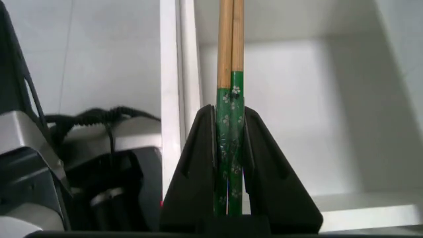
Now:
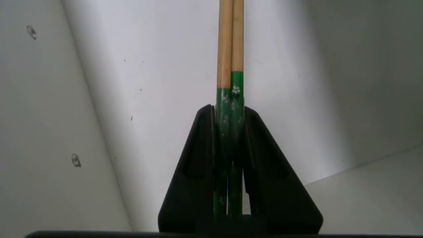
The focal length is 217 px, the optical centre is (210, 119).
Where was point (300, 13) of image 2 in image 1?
[339, 86]
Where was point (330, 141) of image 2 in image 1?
[353, 170]
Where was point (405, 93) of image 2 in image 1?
[412, 149]
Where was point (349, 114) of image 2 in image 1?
[368, 155]
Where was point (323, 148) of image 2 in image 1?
[347, 173]
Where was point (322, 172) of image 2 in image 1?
[345, 190]
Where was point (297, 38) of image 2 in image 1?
[335, 100]
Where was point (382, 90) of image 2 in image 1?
[394, 144]
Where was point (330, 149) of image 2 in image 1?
[352, 175]
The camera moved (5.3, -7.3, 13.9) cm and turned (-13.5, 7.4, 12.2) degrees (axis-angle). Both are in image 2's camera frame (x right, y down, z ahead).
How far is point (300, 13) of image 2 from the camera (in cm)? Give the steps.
Same point in image 1: (339, 86)
Lens distortion: small
Corrected for the turn = (339, 86) rotated by (13.5, -7.4, -12.2) degrees = (297, 10)
Shift in x = 297 − 300 = -3 px, too small to triangulate
Depth by eye ≈ 24.5 cm
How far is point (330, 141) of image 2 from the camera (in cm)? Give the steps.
Same point in image 1: (353, 170)
Lens distortion: small
Corrected for the turn = (353, 170) rotated by (13.5, -7.4, -12.2) degrees = (316, 91)
Shift in y = 91 − 141 = -50 px
Pixels from centre = 91 − 119 = -28 px
Depth = (focal length × move down − pixels from centre × move ahead) ÷ shift = (217 × (-7.3) − (-28) × 13.9) ÷ (-50) = (-1584.1 − (-389.2)) ÷ (-50) = -1194.9 ÷ (-50) = 23.9 cm
